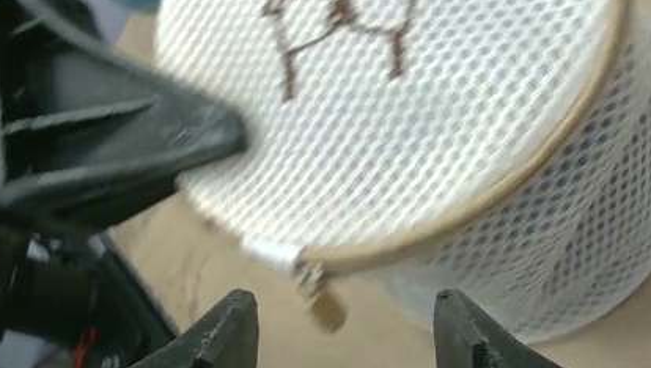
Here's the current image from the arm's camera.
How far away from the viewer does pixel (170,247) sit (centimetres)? about 53.9 cm
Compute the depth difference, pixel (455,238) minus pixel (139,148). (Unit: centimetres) about -3.3 cm
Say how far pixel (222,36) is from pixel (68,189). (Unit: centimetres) about 7.2 cm
